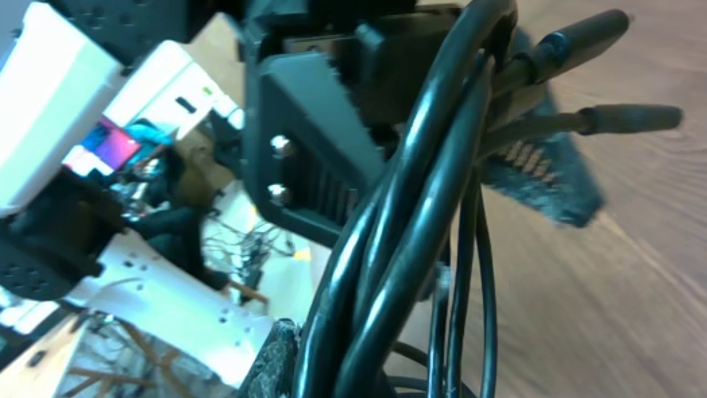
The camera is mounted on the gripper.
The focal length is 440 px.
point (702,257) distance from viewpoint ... 42.2 cm.
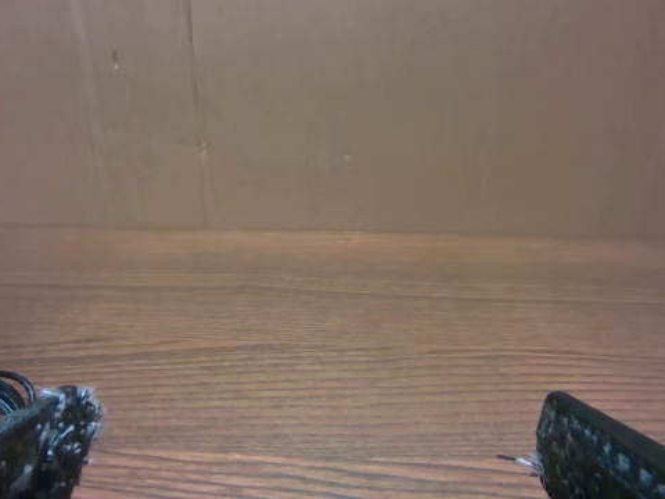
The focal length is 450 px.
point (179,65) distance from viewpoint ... 55.1 cm.
